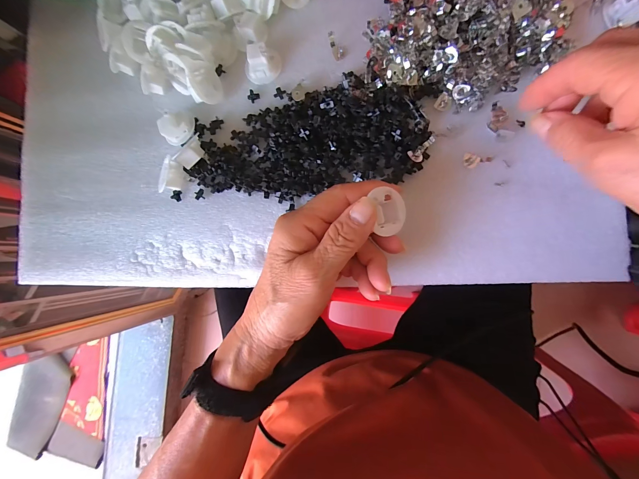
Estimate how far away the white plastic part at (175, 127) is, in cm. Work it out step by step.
Opposite edges: (157, 126), (195, 126)
Physical span ~ 3.4 cm
Span in the image = 195 - 157 = 38 px
Focal length ~ 280 px
Depth = focal length * physical span / span in the image = 280 * 3.4 / 38 = 25.1 cm
